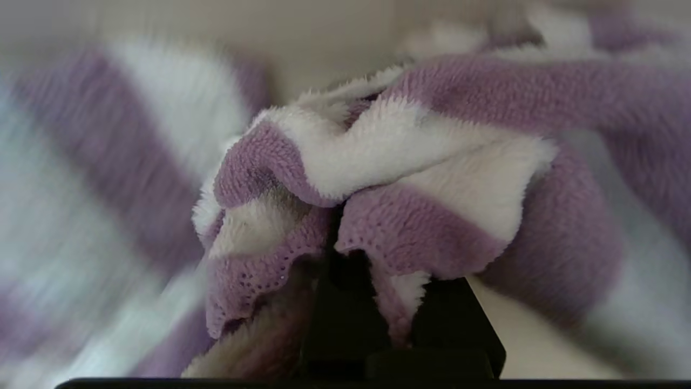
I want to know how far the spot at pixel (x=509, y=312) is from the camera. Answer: 14 cm
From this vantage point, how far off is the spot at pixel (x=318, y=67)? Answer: 13 cm
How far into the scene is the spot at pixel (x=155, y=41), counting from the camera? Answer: 13 cm
